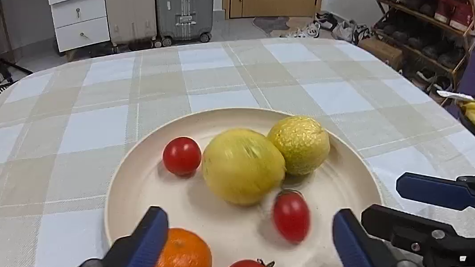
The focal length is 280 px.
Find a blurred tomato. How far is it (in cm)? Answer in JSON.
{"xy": [291, 216], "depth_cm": 21.2}
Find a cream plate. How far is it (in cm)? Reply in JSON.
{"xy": [351, 162], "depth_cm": 27.4}
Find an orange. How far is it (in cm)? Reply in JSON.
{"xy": [181, 262], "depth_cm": 16.3}
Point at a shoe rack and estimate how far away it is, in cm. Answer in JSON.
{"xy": [431, 6], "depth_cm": 143.1}
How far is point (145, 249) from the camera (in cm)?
8.5
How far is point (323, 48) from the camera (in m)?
0.607
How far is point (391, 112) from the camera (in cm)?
41.0
